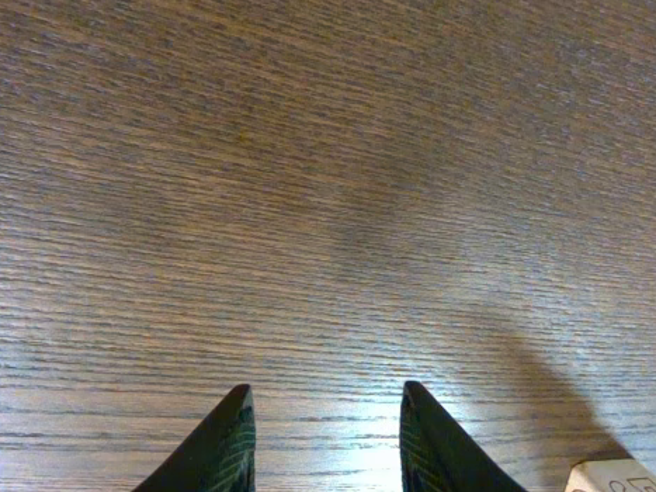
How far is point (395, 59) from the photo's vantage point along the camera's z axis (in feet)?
0.37

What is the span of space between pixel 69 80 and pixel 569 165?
131 millimetres

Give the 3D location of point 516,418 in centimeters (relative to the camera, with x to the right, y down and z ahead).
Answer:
(6.5, 5.9, 15.6)

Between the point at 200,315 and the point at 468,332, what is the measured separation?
0.264ft

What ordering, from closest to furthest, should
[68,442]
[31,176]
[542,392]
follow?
[31,176]
[68,442]
[542,392]

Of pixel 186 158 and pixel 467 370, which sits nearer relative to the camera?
pixel 186 158

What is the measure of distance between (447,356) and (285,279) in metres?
0.06

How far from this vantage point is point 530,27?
0.382 feet

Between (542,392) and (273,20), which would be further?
(542,392)

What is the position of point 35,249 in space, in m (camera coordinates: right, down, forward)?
(-0.070, 0.001, 0.109)

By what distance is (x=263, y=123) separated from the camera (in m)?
0.11

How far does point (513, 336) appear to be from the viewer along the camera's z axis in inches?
5.70

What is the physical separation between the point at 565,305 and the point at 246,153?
110mm

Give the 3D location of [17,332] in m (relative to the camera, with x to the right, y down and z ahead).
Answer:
(-0.078, 0.022, 0.114)

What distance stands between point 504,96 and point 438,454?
0.10m

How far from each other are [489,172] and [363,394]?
7.6 cm

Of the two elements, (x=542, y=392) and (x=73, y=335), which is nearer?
(x=73, y=335)

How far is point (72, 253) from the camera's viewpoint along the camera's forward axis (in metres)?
0.11

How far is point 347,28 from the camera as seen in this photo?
0.11 meters

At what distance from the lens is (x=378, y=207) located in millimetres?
123

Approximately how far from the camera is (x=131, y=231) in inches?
4.42

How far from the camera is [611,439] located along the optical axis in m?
0.17

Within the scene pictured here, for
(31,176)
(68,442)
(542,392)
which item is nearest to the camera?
(31,176)
